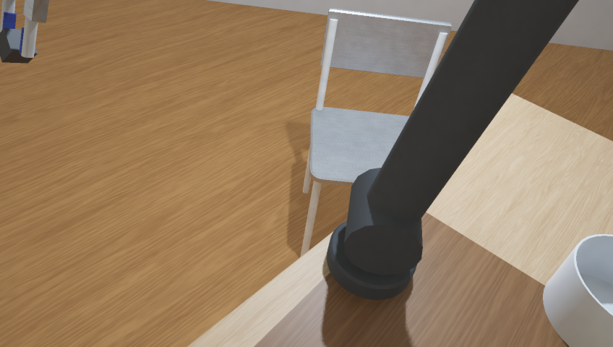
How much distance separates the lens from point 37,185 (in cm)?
185.6

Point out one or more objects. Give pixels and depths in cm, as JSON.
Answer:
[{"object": "cube", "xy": [12, 47], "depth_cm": 50.2}]

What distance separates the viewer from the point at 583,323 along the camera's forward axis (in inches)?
22.87

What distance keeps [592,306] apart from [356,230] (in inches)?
12.63

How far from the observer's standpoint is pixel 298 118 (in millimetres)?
2440

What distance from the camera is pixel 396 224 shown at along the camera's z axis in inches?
21.19

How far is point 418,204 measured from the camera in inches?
20.90

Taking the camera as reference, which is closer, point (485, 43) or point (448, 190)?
point (485, 43)

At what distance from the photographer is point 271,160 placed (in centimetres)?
214.9

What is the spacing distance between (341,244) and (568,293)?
317 mm

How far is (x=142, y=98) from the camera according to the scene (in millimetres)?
2404

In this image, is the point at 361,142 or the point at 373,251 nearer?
the point at 373,251

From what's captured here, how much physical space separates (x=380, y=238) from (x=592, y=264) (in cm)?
38.5

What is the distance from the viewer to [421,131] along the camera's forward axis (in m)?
0.47

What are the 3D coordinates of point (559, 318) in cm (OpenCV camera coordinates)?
(35.7, 20.5, 61.8)

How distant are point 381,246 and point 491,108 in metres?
0.22

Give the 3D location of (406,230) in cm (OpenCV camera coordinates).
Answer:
(12.3, 7.0, 53.8)

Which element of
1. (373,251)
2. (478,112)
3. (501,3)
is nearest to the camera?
(501,3)
